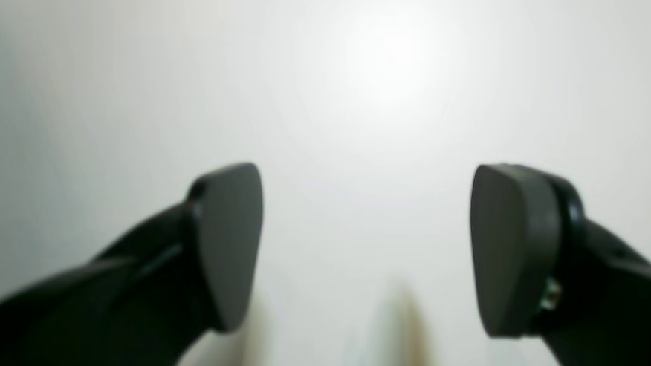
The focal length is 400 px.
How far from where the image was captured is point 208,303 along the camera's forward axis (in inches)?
3.30

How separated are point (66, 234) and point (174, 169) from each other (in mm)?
65

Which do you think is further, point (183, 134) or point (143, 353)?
point (183, 134)

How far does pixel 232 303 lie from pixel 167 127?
0.158 m

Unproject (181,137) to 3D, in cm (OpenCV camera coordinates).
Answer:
(-7.4, -2.3, 22.3)

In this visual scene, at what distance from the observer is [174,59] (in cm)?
23.0

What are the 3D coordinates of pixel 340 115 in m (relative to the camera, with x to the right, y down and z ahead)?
(0.009, -0.035, 0.213)

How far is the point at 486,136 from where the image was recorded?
20.1 centimetres

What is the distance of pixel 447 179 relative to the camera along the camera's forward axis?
200 millimetres

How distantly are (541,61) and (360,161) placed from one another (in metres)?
0.107

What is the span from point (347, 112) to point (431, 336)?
4.76 inches

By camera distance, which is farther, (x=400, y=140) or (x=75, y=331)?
(x=400, y=140)

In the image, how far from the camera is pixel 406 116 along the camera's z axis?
20.8 centimetres

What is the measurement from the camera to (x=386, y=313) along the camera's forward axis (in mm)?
194

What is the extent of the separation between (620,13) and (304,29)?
16.6 cm

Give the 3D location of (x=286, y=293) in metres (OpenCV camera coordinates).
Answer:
(-0.019, 0.056, 0.202)

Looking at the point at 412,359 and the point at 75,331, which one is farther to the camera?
the point at 412,359

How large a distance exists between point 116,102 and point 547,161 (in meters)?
0.227

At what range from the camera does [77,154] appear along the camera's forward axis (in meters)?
0.229

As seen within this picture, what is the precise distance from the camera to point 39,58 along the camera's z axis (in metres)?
0.241

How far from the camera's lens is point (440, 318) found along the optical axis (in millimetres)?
189
